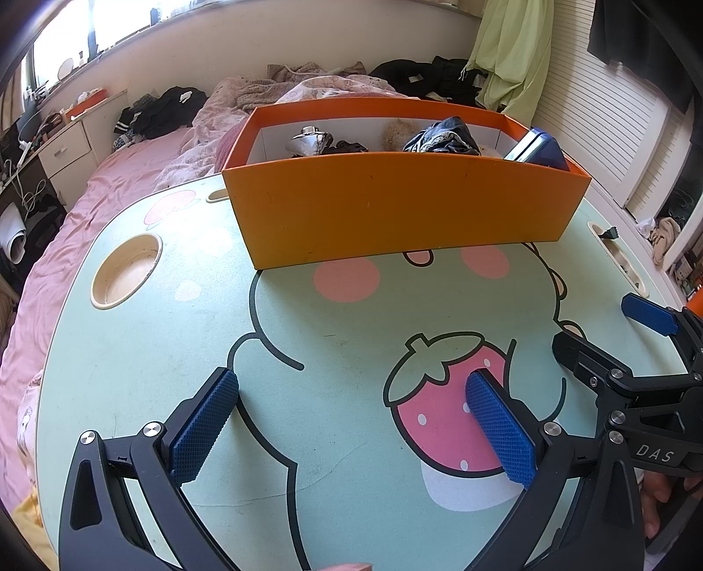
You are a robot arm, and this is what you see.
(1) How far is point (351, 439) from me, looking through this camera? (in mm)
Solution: 101 mm
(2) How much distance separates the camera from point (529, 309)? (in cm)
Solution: 13.9 cm
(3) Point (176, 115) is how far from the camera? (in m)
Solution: 0.795 m
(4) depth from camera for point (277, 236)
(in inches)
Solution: 5.5 in
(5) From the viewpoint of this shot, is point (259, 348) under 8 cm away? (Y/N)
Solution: N
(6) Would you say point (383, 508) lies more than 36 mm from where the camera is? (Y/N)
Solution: Y
